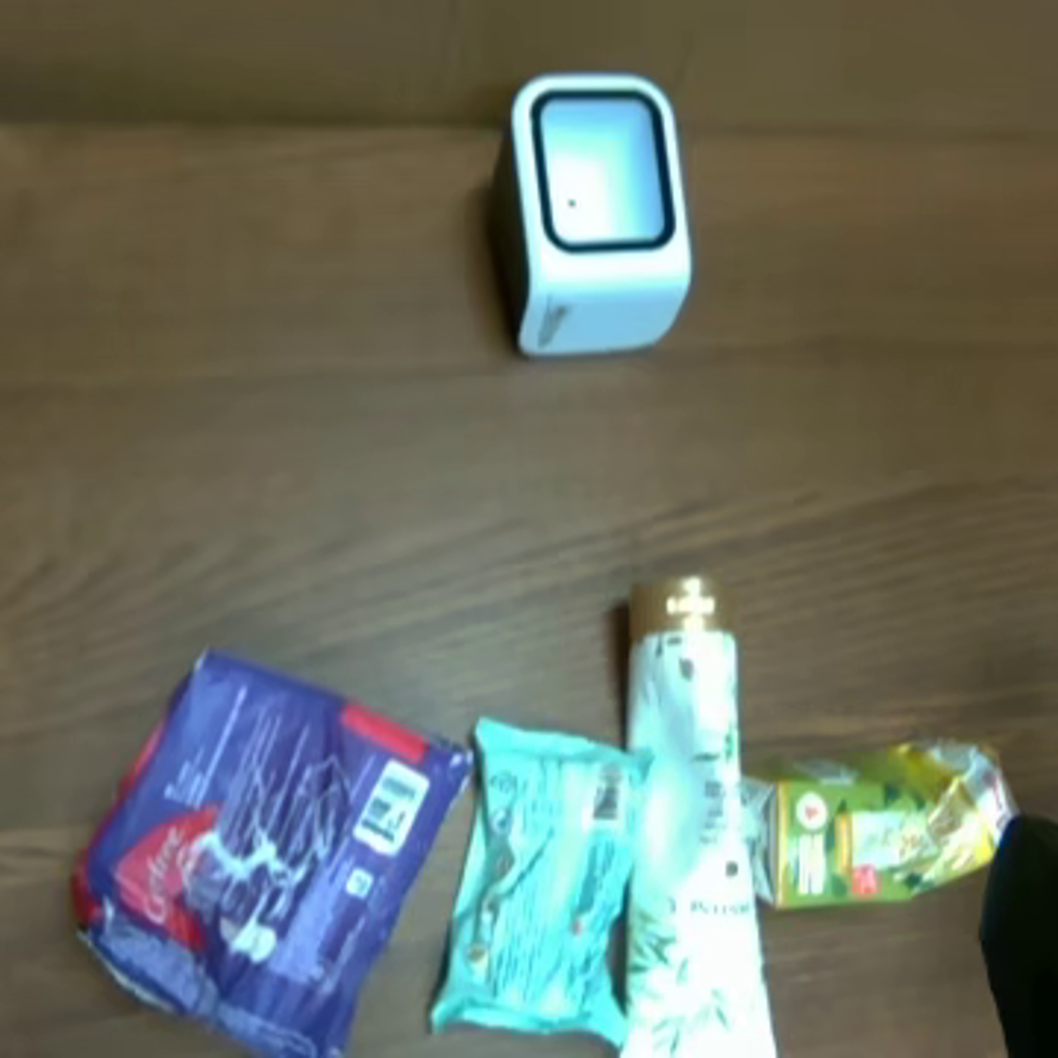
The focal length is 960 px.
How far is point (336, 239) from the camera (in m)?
0.535
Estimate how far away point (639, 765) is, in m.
0.429
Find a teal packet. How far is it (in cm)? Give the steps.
Pixel: (559, 783)
Edge pixels: (465, 875), (623, 889)
Size in pixels = √((623 - 465)² + (889 - 875)²) = 159 px
Actual size ≈ 6.8 cm
Distance from the camera = focal length · actual size / size in pixels = 960 · 6.8 / 159 = 41.1 cm
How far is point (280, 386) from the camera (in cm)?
49.6
